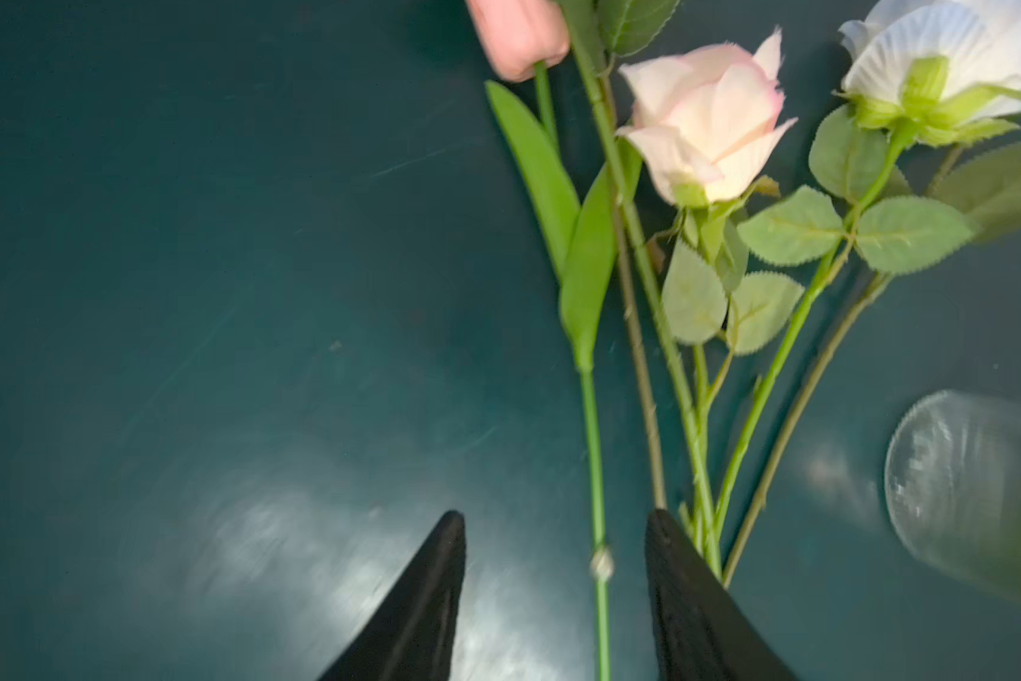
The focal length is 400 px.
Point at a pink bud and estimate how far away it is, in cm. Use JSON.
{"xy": [518, 18], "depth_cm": 15.0}
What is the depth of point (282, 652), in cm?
15.1
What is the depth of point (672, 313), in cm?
17.4
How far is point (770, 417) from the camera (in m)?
0.195
